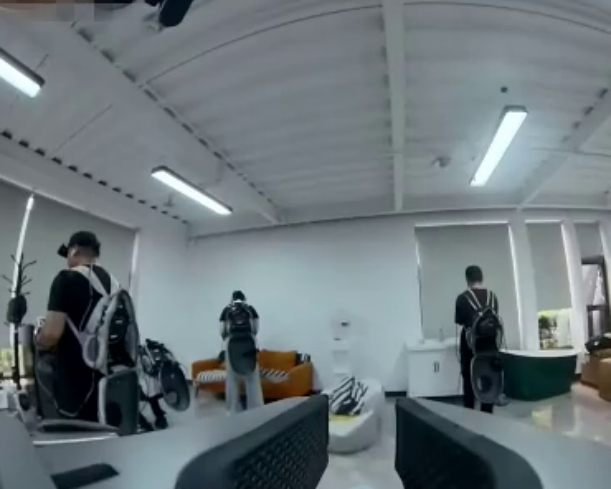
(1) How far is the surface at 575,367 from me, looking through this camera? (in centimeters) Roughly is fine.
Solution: 170cm.
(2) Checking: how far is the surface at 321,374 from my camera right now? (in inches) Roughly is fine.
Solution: 131in.
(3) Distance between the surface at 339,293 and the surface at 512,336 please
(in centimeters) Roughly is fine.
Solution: 264cm.
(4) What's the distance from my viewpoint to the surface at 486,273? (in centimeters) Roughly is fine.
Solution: 296cm.
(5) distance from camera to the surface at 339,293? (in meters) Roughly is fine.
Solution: 3.57m.
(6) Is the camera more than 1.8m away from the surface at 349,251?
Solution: Yes.
